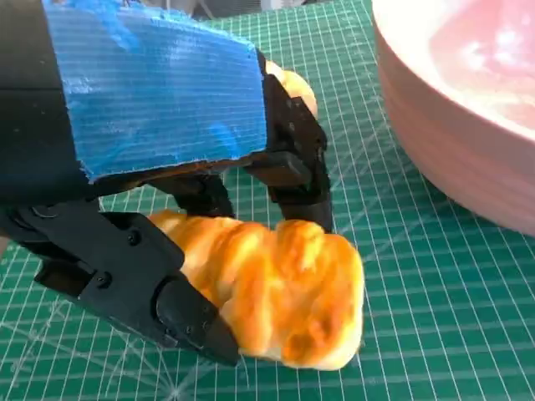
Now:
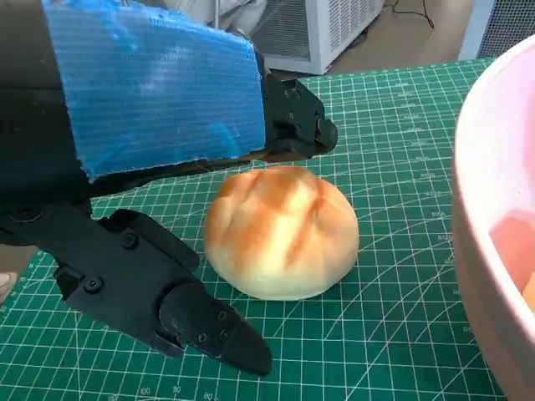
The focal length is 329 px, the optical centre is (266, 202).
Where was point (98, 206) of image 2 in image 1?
hidden
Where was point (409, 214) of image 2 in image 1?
[353, 100]
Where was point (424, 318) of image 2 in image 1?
[366, 160]
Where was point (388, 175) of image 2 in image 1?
[337, 76]
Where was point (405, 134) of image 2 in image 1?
[349, 47]
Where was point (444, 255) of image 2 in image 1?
[379, 122]
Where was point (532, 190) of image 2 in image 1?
[432, 60]
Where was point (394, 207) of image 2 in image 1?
[342, 97]
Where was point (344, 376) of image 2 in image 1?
hidden
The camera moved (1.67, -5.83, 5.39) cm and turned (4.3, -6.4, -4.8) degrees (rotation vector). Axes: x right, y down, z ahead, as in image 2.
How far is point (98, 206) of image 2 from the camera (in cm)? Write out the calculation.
Same point in image 1: hidden, so can't triangulate
Estimated depth: about 24.0 cm
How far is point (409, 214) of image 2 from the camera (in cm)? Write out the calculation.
Same point in image 1: (353, 100)
Lens distortion: small
Without the rotation = (353, 100) rotated by (-4.3, 6.4, 4.8) degrees = (399, 132)
Shift in y = 132 - 214 = -82 px
Pixels from centre = 132 - 202 = -70 px
Depth = (focal length * move down - pixels from centre * move ahead) / shift = (329 * (-5.83) - (-70) * 5.39) / (-82) = (-1918.07 - (-377.3)) / (-82) = -1540.77 / (-82) = 18.8 cm
